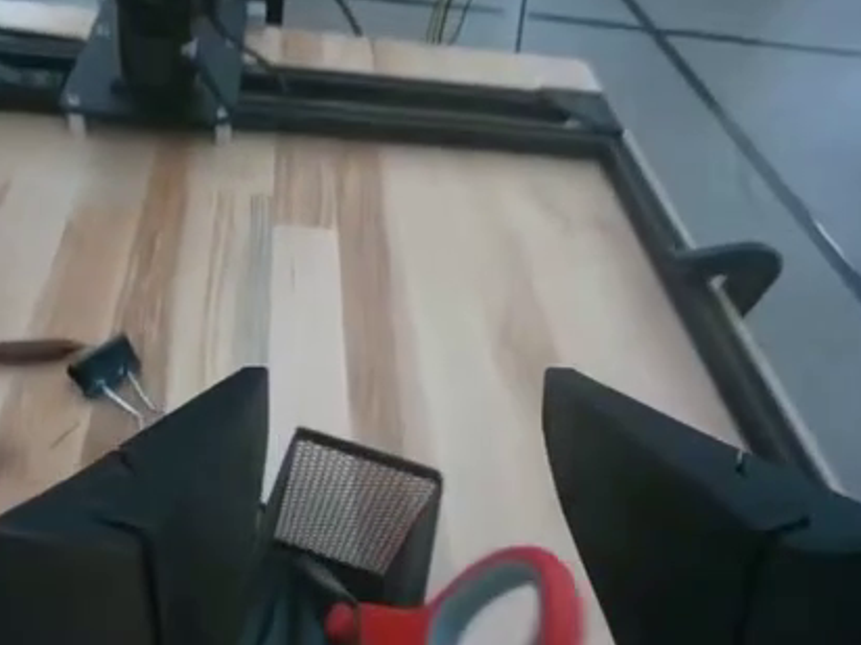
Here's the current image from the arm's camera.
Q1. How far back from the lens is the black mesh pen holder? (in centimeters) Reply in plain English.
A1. 24.1 cm.

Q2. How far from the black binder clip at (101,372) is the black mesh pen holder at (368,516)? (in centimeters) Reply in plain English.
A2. Around 17.6 cm, point to point.

